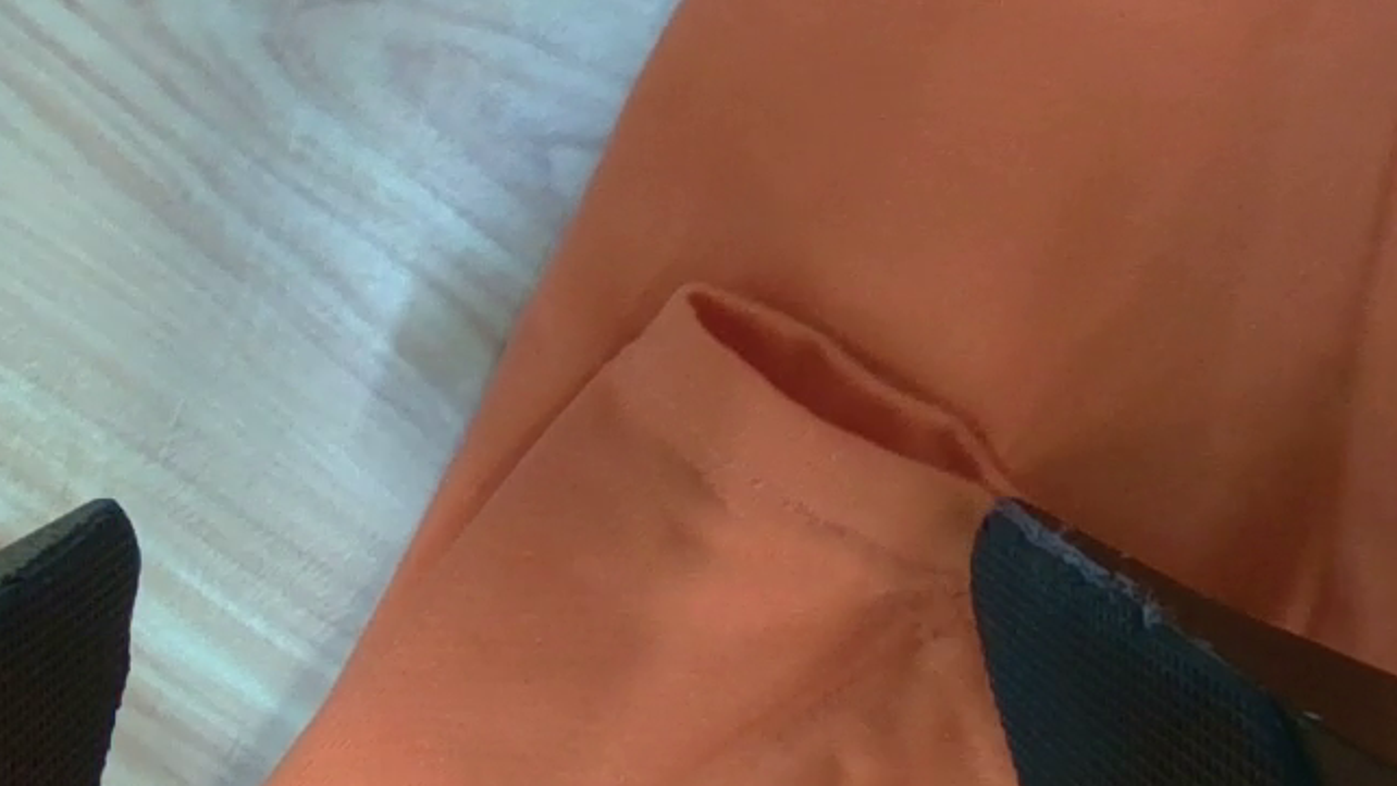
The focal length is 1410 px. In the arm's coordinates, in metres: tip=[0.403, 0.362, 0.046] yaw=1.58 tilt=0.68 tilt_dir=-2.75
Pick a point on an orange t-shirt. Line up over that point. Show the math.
Orange t-shirt: at (730, 684)
Where the gripper would land: (598, 472)
Offset right in the picture ~ 0.016 m
Offset up in the picture ~ -0.024 m
Picture right, in the arm's axes = (cos(yaw), sin(yaw)) = (cos(1.58), sin(1.58)) = (-0.009, 1.000)
Picture up, in the arm's axes = (-sin(yaw), cos(yaw)) = (-1.000, -0.009)
Move = offset right * picture right + offset up * picture up = 0.016 * (-0.009, 1.000) + (-0.024) * (-1.000, -0.009) = (0.024, 0.016) m
New position = tip + move = (0.403, 0.362) + (0.024, 0.016) = (0.427, 0.378) m
Distance to move = sqrt(0.024**2 + 0.016**2) = 0.029 m
Lined up before the move (within 0.02 m)? 0.029 >= 0.02, so no
